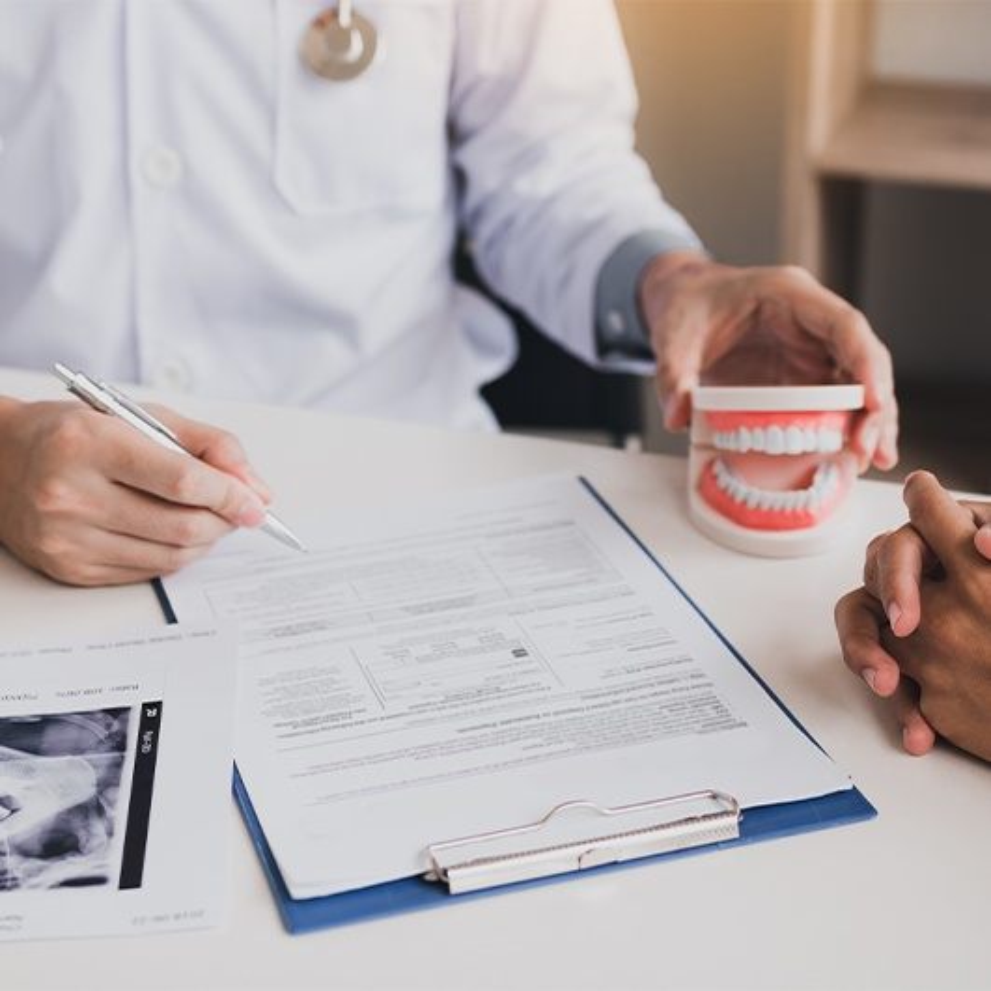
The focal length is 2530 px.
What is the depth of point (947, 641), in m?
0.948
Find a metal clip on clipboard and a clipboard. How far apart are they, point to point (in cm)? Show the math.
Metal clip on clipboard: at (583, 848), depth ~ 87.4 cm
Clipboard: at (557, 853), depth ~ 87.2 cm
Offset in the image plane ~ 0.9 cm
Depth offset = 87.4 - 87.2 = 0.2 cm
Straight-line distance = sqrt(offset in the image plane**2 + depth offset**2) = sqrt(0.9**2 + 0.2**2) = 0.9 cm
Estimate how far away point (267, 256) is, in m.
1.314
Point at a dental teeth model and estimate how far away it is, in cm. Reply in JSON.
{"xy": [771, 465], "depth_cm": 108.5}
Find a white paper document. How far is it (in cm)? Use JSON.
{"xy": [474, 680], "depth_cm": 96.7}
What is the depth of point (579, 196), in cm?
138.5
